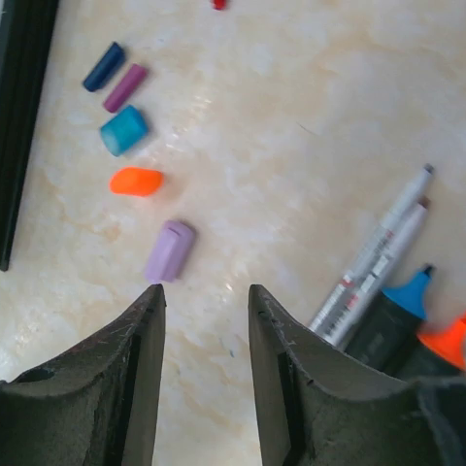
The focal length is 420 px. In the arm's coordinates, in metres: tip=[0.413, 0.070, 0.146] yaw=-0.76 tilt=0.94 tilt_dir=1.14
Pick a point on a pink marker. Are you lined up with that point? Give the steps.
Pink marker: pixel (137, 73)
Spot straight below the gripper: (293, 268)
Gap right in the image ≈ -0.111 m
Gap up in the image ≈ 0.137 m
Image right, in the arm's axes = (cos(yaw), sin(yaw)) = (cos(-0.76), sin(-0.76)) = (0.725, -0.689)
Image up, in the arm's axes = (-sin(yaw), cos(yaw)) = (0.689, 0.725)
Move = gap right · image right + gap up · image up = -0.111 · (0.725, -0.689) + 0.137 · (0.689, 0.725) = (0.014, 0.176) m
Target = tip + move = (0.413, 0.070) + (0.014, 0.176) = (0.427, 0.246) m
Length of the move = √(0.014² + 0.176²) = 0.177 m
Lined up (within 0.02 m)? 0.177 ≥ 0.02, so no
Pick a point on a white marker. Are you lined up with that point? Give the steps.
White marker: pixel (353, 277)
Spot straight below the gripper: (293, 268)
Gap right in the image ≈ 0.039 m
Gap up in the image ≈ -0.003 m
Image right, in the arm's axes = (cos(yaw), sin(yaw)) = (cos(-0.76), sin(-0.76)) = (0.725, -0.689)
Image up, in the arm's axes = (-sin(yaw), cos(yaw)) = (0.689, 0.725)
Move = gap right · image right + gap up · image up = 0.039 · (0.725, -0.689) + (-0.003) · (0.689, 0.725) = (0.026, -0.029) m
Target = tip + move = (0.413, 0.070) + (0.026, -0.029) = (0.439, 0.041) m
Length of the move = √(0.026² + (-0.029)²) = 0.039 m
Lined up (within 0.02 m)? 0.039 ≥ 0.02, so no
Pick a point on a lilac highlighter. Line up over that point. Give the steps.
Lilac highlighter: pixel (177, 237)
Spot straight below the gripper: (293, 268)
Gap right in the image ≈ -0.076 m
Gap up in the image ≈ 0.019 m
Image right, in the arm's axes = (cos(yaw), sin(yaw)) = (cos(-0.76), sin(-0.76)) = (0.725, -0.689)
Image up, in the arm's axes = (-sin(yaw), cos(yaw)) = (0.689, 0.725)
Move = gap right · image right + gap up · image up = -0.076 · (0.725, -0.689) + 0.019 · (0.689, 0.725) = (-0.042, 0.066) m
Target = tip + move = (0.413, 0.070) + (-0.042, 0.066) = (0.371, 0.136) m
Length of the move = √((-0.042)² + 0.066²) = 0.078 m
Lined up before moving (within 0.02 m)? 0.078 ≥ 0.02, so no
